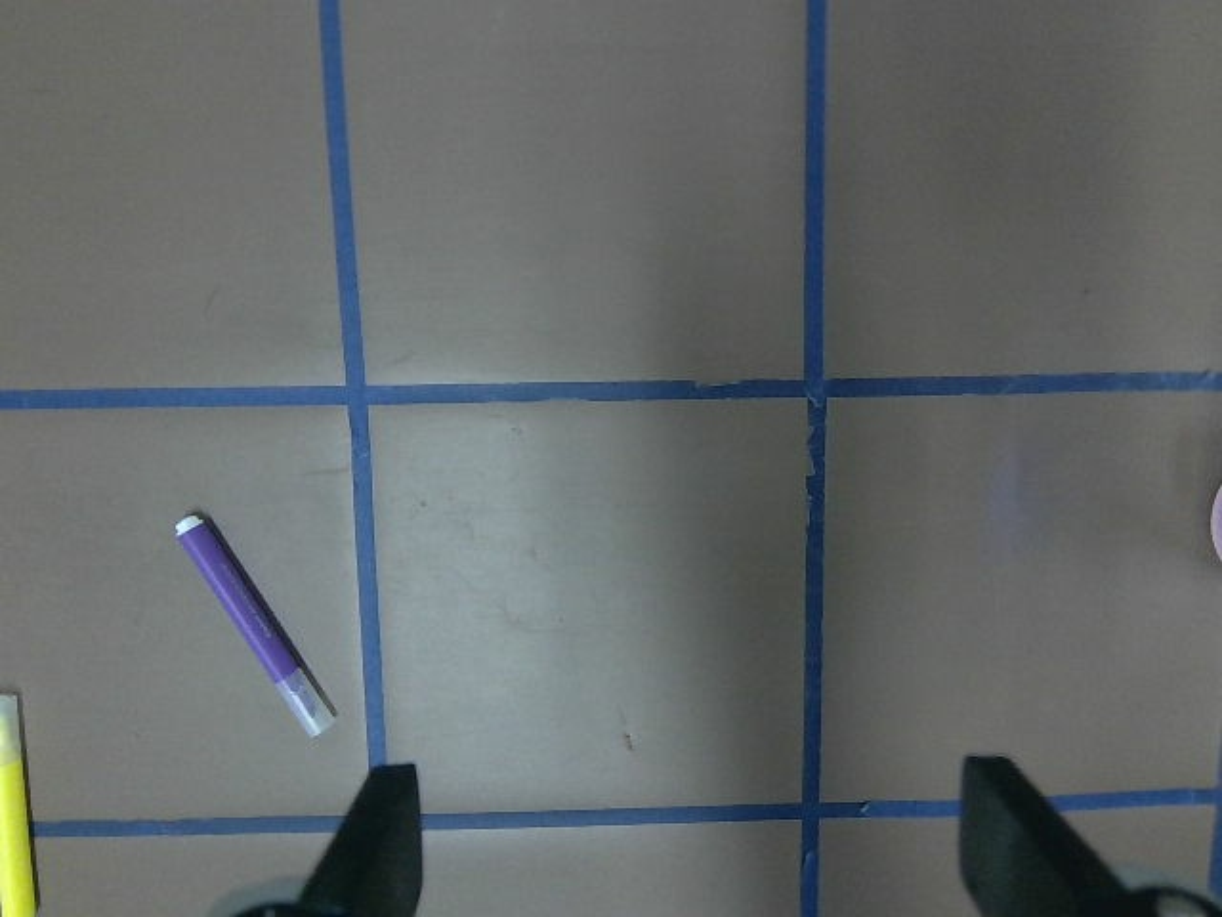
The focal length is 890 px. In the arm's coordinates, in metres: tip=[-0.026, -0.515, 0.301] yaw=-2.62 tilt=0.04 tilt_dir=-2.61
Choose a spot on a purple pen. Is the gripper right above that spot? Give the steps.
Purple pen: at (201, 543)
Spot straight below the gripper: (620, 503)
Offset right in the picture ~ -0.219 m
Offset up in the picture ~ -0.012 m
Picture right, in the arm's axes = (cos(yaw), sin(yaw)) = (cos(-2.62), sin(-2.62)) = (-0.867, -0.498)
Picture up, in the arm's axes = (-sin(yaw), cos(yaw)) = (0.498, -0.867)
Move = offset right * picture right + offset up * picture up = -0.219 * (-0.867, -0.498) + (-0.012) * (0.498, -0.867) = (0.184, 0.119) m
Target = tip + move = (-0.026, -0.515) + (0.184, 0.119) = (0.158, -0.396) m
Distance to move = sqrt(0.184**2 + 0.119**2) = 0.219 m
Lined up (within 0.02 m)? 0.219 >= 0.02, so no
